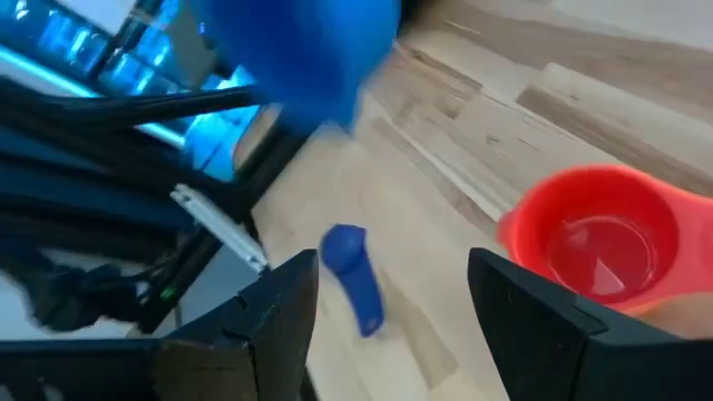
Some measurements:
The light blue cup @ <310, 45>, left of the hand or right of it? Left, judging by the image.
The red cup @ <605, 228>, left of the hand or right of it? Right, judging by the image.
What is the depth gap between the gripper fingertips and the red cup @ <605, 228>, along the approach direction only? 10.5 cm.
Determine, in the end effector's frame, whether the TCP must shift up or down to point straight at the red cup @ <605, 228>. In the gripper's own frame, pointing straight at the red cup @ <605, 228> requires the gripper to move down.
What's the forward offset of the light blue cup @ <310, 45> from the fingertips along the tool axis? The light blue cup @ <310, 45>: 4.1 cm.
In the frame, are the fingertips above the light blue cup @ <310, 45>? No.
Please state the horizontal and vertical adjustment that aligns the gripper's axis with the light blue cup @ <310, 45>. You'd move 2.9 cm to the left and 6.3 cm up.
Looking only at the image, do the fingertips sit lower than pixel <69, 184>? Yes.
